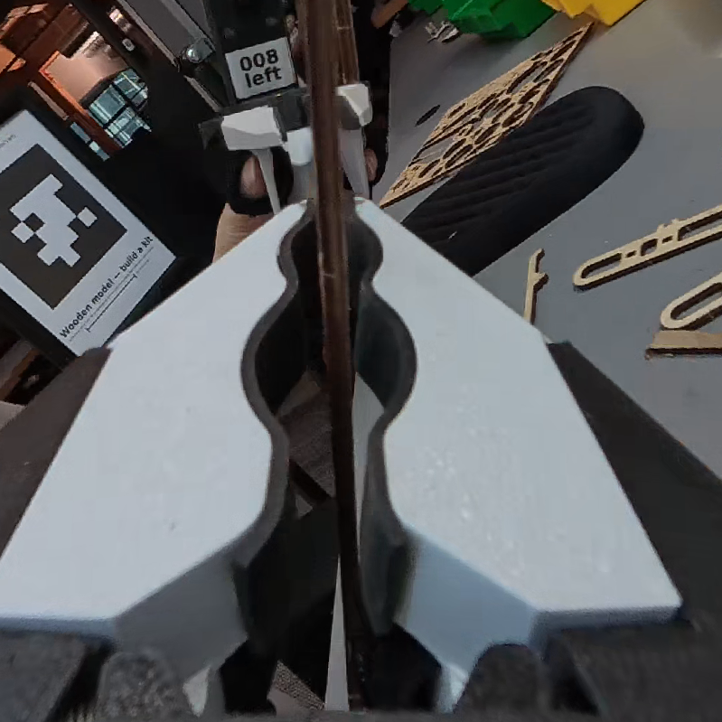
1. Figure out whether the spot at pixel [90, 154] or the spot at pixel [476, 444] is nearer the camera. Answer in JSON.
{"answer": "spot at pixel [476, 444]"}
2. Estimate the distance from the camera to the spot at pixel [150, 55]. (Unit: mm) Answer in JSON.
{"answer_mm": 1747}
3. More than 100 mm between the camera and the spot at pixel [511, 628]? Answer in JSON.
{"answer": false}
